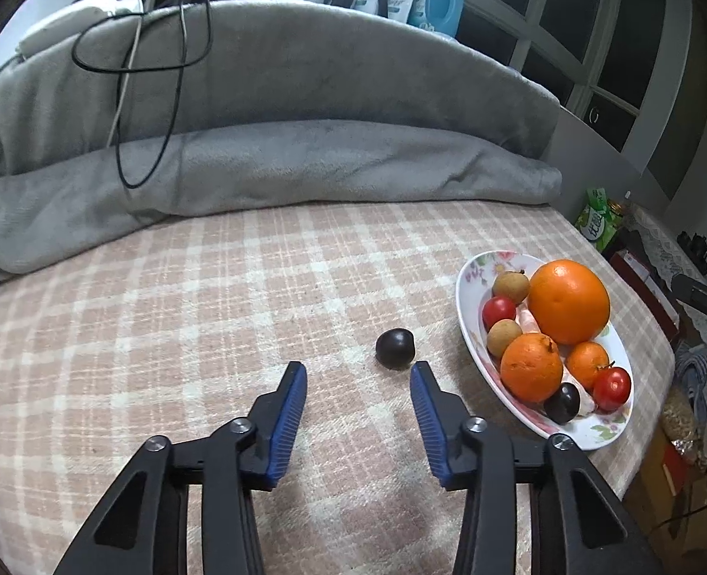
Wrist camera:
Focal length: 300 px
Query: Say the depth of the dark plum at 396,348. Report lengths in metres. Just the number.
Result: 0.167
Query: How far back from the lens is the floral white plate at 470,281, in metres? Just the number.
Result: 0.202
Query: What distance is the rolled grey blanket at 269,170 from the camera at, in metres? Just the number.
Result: 0.237
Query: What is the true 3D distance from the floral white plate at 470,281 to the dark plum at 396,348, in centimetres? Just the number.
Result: 8.0
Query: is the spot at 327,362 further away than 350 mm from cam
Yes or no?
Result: No
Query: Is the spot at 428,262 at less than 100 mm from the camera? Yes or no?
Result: No
